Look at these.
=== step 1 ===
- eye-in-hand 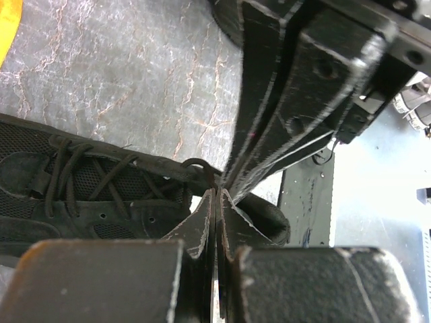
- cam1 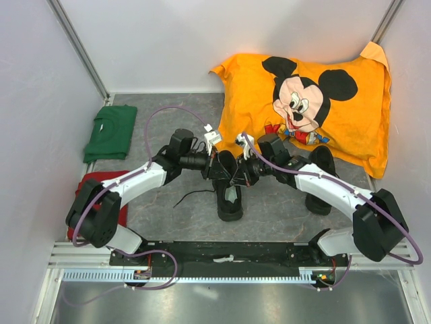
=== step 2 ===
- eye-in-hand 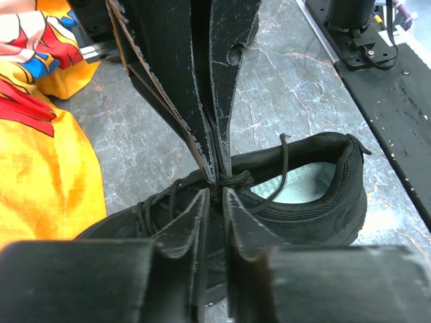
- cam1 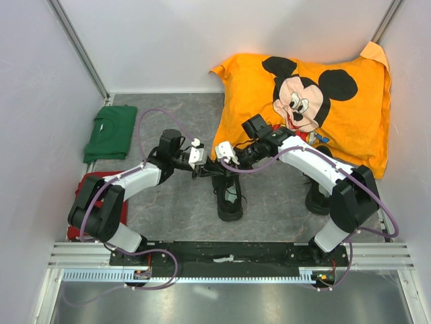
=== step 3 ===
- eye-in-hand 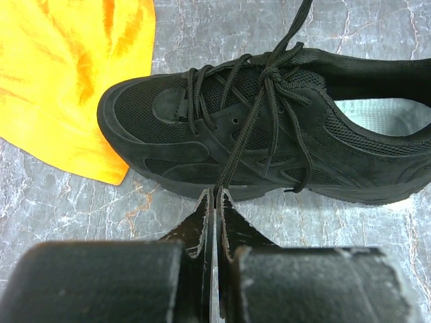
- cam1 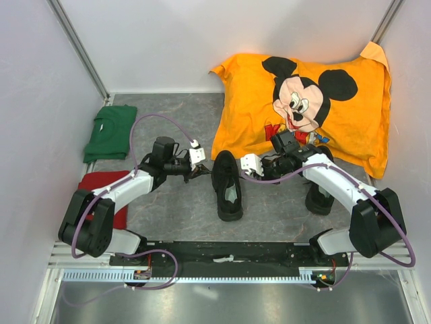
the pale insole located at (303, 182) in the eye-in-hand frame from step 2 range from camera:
246 millimetres
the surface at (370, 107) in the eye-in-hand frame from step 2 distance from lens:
343 millimetres
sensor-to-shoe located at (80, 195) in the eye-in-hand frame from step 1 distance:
164 millimetres
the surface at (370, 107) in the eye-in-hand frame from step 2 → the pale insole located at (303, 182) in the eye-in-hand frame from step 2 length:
179 millimetres
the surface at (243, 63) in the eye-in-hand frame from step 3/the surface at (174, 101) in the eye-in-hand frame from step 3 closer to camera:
the surface at (243, 63) in the eye-in-hand frame from step 3
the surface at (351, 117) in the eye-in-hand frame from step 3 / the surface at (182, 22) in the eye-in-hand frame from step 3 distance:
216 millimetres
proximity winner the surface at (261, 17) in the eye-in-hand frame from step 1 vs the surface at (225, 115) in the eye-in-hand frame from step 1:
the surface at (261, 17) in the eye-in-hand frame from step 1
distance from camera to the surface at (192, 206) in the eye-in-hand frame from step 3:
245 millimetres
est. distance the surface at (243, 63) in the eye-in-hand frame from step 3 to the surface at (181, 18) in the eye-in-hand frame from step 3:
184 millimetres
